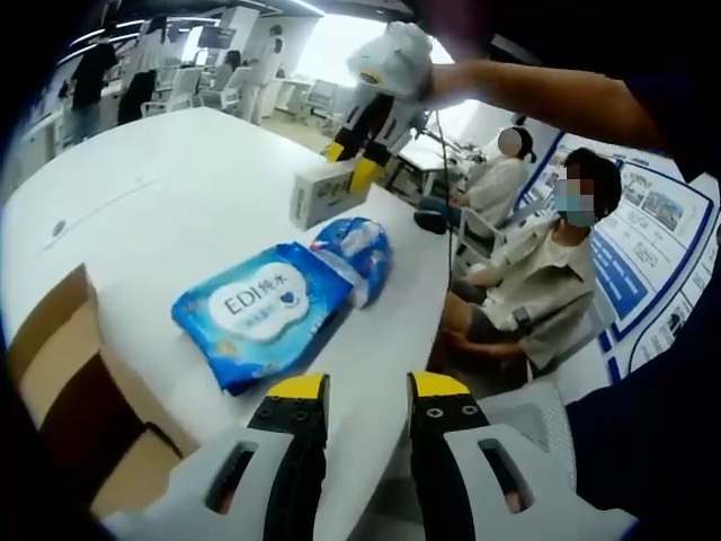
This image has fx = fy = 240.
- Which of point (x=283, y=248) and point (x=250, y=157) is at the greater distance from the camera?
1. point (x=250, y=157)
2. point (x=283, y=248)
- 1
- Which of point (x=290, y=111) and point (x=199, y=287) is at the greater distance from the camera?
1. point (x=199, y=287)
2. point (x=290, y=111)
- 2
- Which of point (x=245, y=233) and point (x=357, y=358) is at the greater distance from the camera?
1. point (x=357, y=358)
2. point (x=245, y=233)
- 2
- depth from camera for point (x=267, y=309)
1. 0.210 metres
2. 0.314 metres
- 1
- what's the real distance point (x=199, y=287) to point (x=245, y=233)
1. 0.278 metres
2. 0.525 metres
3. 0.993 metres
4. 0.147 metres
- 4
- how far away is point (x=250, y=157) from point (x=290, y=111)
1. 4.345 metres
2. 7.585 metres
3. 2.489 metres
4. 1.426 metres
- 1
- Estimate the real-world distance between point (x=357, y=358) and point (x=283, y=248).
1. 0.652 metres
2. 0.156 metres
3. 1.335 metres
4. 0.319 metres
- 2
